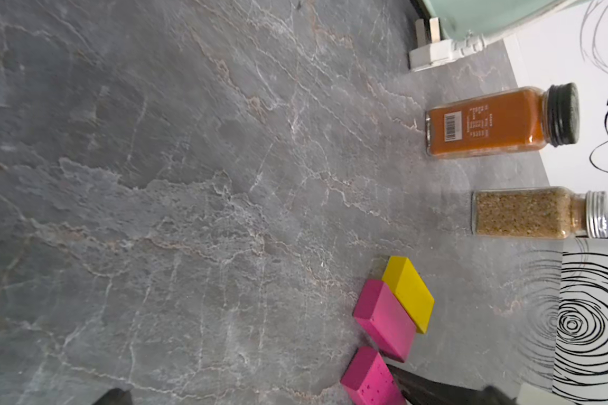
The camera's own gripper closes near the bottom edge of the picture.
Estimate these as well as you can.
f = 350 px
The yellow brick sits 18.4cm from the gripper's fingertips.
